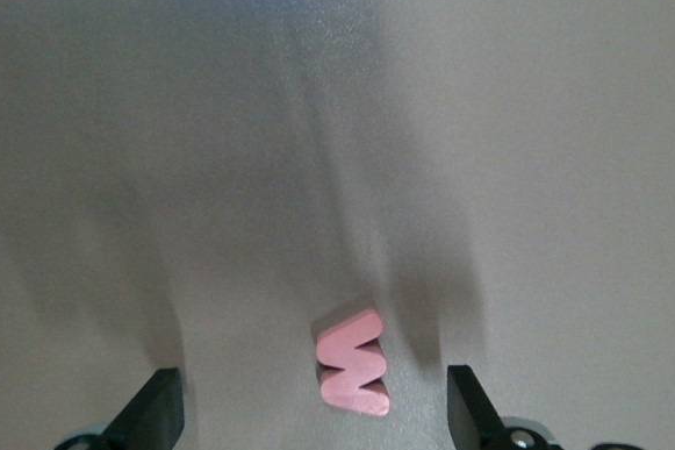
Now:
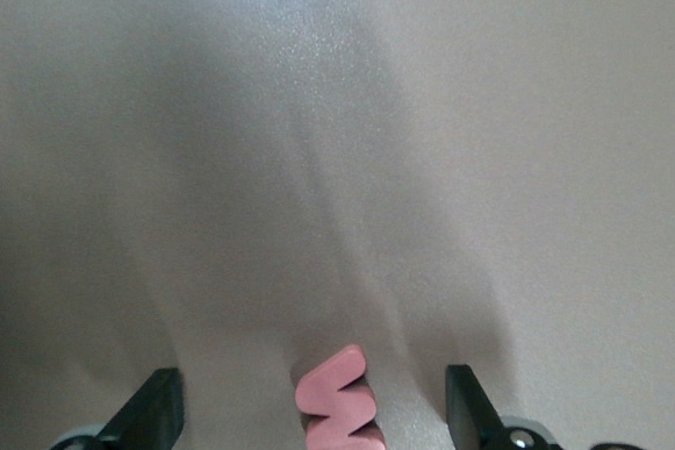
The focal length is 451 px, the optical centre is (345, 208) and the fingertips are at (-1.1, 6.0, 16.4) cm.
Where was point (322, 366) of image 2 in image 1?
[341, 325]
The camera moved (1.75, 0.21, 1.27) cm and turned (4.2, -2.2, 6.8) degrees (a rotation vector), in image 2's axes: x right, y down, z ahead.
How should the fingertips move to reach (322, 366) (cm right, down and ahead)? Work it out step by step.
In image 1: (341, 325)
Lens distortion: small
Without the rotation = (341, 325) rotated by (-4.2, 2.2, -6.8) degrees = (375, 360)
Disparity in x = 375 - 322 = 53 px
Pixels from centre = 375 - 345 = 30 px
Depth = (focal length * move right - pixels from centre * move ahead) / disparity = (451 * 1.75 - 30 * 1.27) / 53 = (789.25 - 38.1) / 53 = 751.15 / 53 = 14.2 cm
Right of the camera = (x - centre x) * depth / focal length = (322 - 345) * 14.2 / 451 = -0.7 cm
Down from the camera = (y - centre y) * depth / focal length = (366 - 208) * 14.2 / 451 = 5.0 cm
From the fingertips = (right, down, depth) - fingertips = (-0.7, 5.0, 14.2) - (-1.1, 6.0, 16.4) = (0.4, -1.0, -2.2) cm
Between the fingers? maybe
